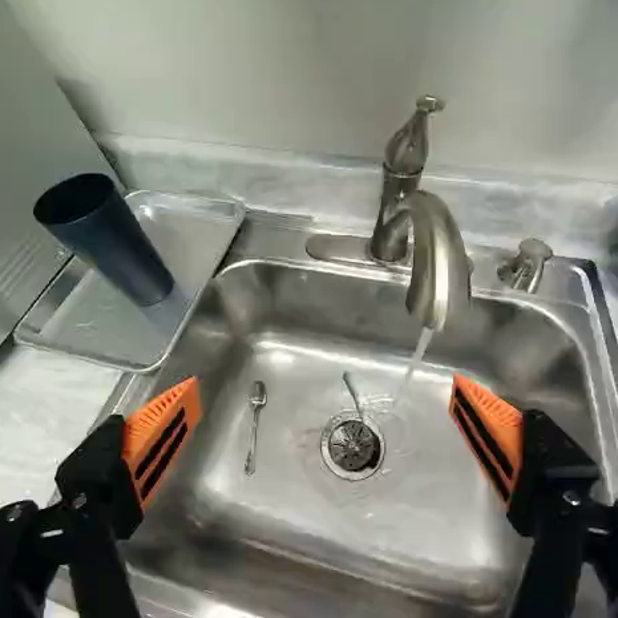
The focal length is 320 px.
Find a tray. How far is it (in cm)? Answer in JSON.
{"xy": [80, 318], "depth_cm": 46.0}
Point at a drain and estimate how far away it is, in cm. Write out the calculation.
Pixel: (352, 441)
Opposite edges: (322, 446), (383, 446)
Apparent span = 383 - 322 = 61 px
True span ≈ 10.6 cm
Depth = focal length × true span / apparent span = 320 × 10.6 / 61 = 55.6 cm
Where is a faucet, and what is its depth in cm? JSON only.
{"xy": [437, 293], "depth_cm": 23.8}
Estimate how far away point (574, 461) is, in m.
0.108
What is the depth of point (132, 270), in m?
0.407
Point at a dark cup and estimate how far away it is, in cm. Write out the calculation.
Pixel: (106, 242)
Opposite edges: (87, 262), (133, 216)
Apparent span = √((133 - 87)² + (262 - 216)²) = 65 px
True span ≈ 7.5 cm
Depth = focal length × true span / apparent span = 320 × 7.5 / 65 = 36.9 cm
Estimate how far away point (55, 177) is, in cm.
44.3
